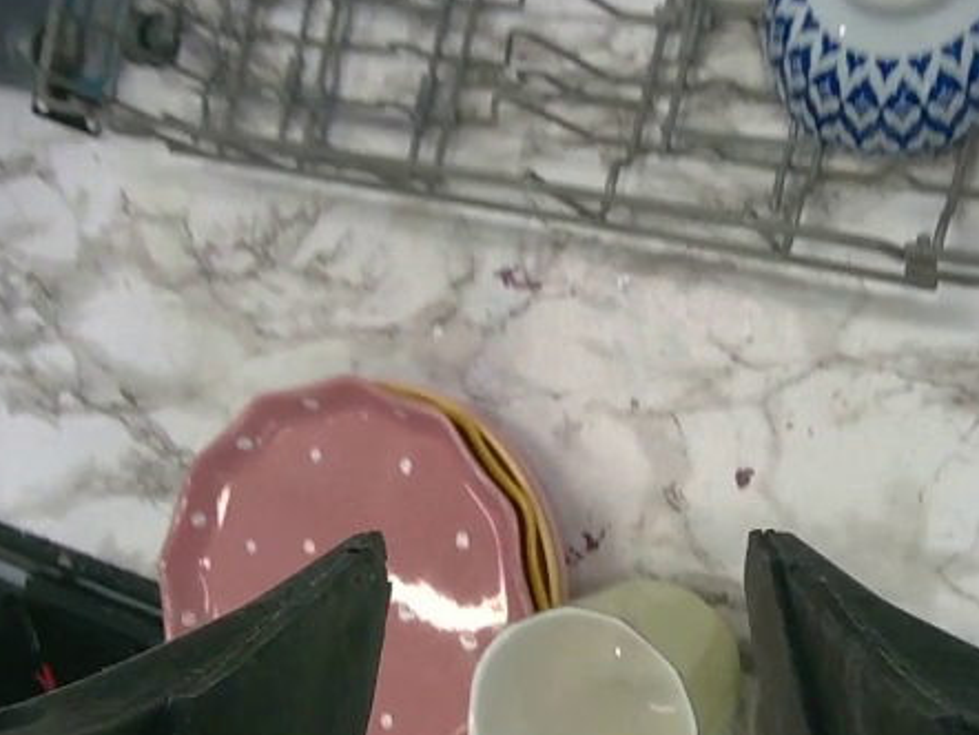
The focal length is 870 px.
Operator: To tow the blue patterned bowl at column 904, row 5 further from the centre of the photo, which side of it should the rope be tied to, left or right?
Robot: right
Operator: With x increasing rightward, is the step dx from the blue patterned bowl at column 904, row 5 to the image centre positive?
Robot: no
